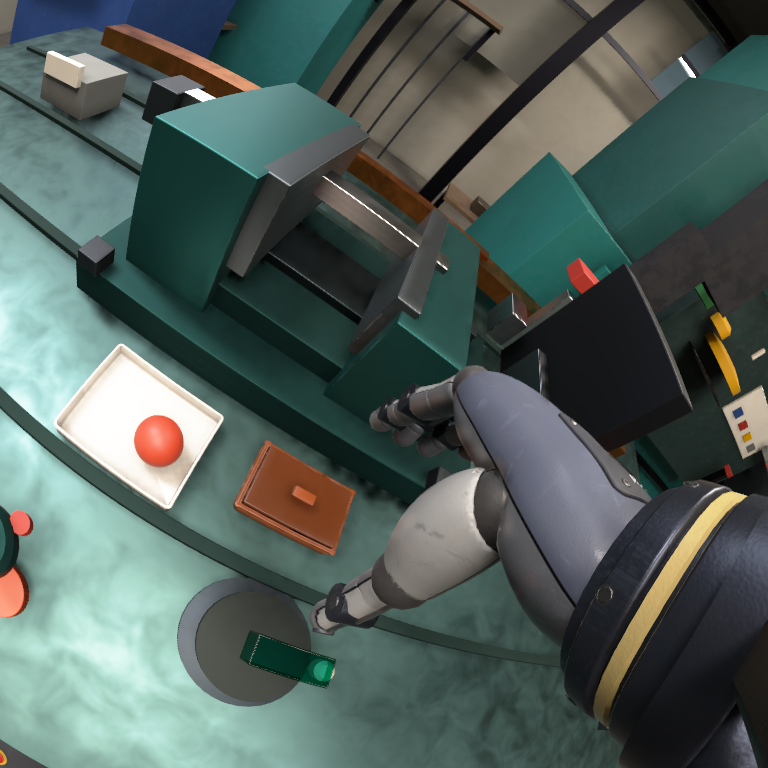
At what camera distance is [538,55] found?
2.067 m

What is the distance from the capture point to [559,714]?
19.14 inches

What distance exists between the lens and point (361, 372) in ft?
1.387

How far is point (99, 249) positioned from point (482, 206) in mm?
2472

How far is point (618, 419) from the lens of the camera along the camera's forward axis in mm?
290

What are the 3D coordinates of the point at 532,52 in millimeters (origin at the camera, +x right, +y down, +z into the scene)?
(1181, -2636, 2064)

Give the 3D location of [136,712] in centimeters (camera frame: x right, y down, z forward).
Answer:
(-24.4, 32.4, 21.9)

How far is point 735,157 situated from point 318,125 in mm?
1374

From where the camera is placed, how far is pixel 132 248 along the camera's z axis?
36.6cm

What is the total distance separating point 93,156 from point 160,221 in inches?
16.11

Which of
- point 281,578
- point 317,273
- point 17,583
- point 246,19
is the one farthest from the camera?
point 246,19

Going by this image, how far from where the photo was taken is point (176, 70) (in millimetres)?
627

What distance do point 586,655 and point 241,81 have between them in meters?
1.085

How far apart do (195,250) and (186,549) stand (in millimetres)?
316

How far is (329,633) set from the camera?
14.1cm

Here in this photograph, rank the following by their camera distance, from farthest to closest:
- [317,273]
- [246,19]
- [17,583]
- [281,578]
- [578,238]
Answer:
[246,19] → [578,238] → [317,273] → [281,578] → [17,583]

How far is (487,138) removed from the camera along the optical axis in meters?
2.533

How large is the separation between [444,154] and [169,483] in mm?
3811

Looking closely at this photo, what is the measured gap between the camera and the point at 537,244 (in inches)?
47.61

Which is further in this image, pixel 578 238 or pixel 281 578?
pixel 578 238

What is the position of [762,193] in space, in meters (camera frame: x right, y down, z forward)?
(0.958, -0.482, 0.534)

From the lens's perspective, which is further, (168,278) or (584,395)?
(168,278)
